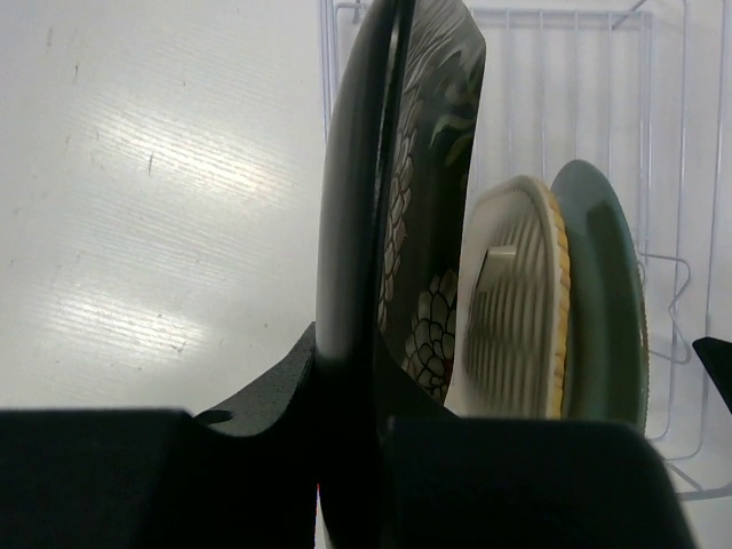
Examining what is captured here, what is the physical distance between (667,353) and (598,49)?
290 millimetres

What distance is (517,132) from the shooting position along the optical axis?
39.0 centimetres

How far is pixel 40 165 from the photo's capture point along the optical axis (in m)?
0.347

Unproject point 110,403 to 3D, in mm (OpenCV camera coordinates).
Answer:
(-213, 105, 372)

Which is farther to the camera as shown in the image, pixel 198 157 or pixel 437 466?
pixel 198 157

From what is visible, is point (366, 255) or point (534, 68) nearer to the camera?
point (366, 255)

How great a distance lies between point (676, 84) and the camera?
1.319ft

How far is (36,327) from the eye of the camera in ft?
1.177

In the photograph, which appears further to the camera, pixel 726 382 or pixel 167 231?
pixel 167 231

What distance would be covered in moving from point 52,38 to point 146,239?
0.166 meters

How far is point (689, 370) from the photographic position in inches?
17.00

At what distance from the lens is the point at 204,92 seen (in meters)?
0.356

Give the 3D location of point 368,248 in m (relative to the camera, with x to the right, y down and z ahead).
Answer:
(0.001, -0.006, 0.093)

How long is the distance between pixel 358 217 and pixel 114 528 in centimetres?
7.1

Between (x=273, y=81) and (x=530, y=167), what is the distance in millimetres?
230

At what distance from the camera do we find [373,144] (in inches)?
3.56

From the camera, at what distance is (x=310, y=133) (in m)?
0.368
